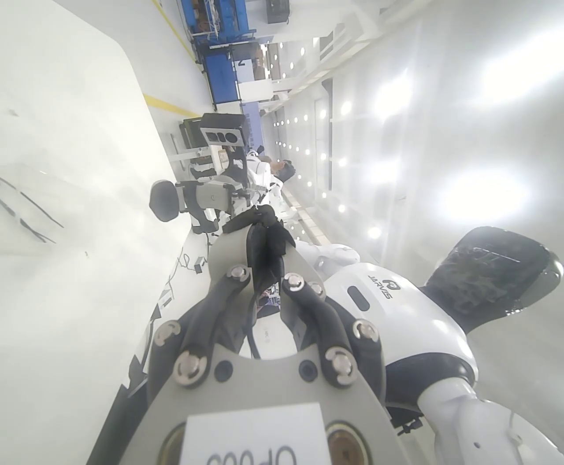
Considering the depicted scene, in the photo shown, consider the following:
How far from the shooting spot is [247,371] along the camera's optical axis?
0.192ft

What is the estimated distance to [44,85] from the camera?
0.32m

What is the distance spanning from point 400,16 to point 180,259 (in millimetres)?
5643

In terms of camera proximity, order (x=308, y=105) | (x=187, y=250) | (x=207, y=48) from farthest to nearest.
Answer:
1. (x=308, y=105)
2. (x=207, y=48)
3. (x=187, y=250)

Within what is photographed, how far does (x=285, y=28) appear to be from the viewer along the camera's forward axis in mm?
4528

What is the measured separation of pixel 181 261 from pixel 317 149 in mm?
5936

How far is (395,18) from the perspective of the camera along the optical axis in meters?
3.69

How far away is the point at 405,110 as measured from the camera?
3.96 metres

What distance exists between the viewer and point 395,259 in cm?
481.6

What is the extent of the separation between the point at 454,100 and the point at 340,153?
271.3cm

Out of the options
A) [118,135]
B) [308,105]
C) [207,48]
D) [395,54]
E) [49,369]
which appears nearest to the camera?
[49,369]

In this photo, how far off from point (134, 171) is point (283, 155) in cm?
710.9

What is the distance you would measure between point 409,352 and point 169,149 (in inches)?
112.51

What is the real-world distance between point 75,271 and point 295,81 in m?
7.48

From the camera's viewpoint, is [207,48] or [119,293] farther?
[207,48]

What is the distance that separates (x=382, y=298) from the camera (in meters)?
0.41

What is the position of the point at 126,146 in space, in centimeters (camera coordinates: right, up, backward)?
(-36.9, 21.4, -50.0)

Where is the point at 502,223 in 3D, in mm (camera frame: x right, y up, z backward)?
(3533, 115, -3007)

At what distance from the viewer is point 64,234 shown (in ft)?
0.98

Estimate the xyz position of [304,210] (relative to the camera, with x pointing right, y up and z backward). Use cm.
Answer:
(123.8, 76.8, -723.9)

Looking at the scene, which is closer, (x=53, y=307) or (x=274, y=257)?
(x=274, y=257)

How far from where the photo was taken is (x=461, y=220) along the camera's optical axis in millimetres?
3485

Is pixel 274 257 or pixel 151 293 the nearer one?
pixel 274 257
